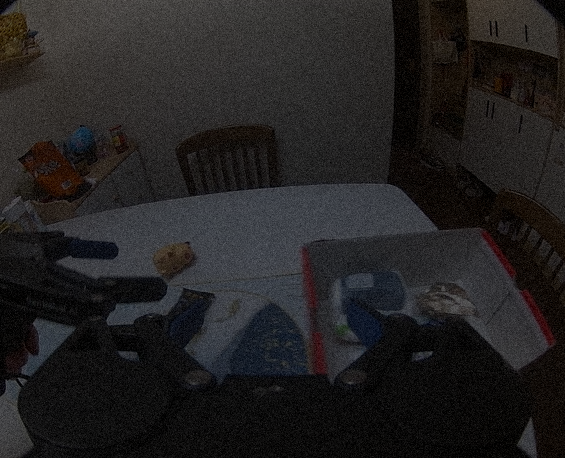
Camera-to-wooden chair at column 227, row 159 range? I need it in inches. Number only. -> 48.2
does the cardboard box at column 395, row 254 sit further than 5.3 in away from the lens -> Yes
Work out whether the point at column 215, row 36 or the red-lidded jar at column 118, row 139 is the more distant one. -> red-lidded jar at column 118, row 139
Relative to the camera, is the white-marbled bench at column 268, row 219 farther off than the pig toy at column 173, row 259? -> Yes
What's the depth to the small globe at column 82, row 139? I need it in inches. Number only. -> 37.9
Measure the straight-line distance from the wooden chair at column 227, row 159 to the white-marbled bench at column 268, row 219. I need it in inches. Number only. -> 30.8
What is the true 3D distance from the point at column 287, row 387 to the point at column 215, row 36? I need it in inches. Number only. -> 49.6
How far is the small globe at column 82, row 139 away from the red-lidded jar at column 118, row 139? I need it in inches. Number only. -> 8.0
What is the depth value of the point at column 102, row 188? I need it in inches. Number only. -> 33.9
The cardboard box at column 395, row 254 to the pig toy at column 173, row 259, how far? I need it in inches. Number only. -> 14.0
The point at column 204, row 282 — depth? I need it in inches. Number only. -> 17.1
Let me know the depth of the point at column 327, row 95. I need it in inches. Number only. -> 42.3
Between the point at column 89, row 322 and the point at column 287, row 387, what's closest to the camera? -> point at column 287, row 387
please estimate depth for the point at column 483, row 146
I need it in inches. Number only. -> 64.9
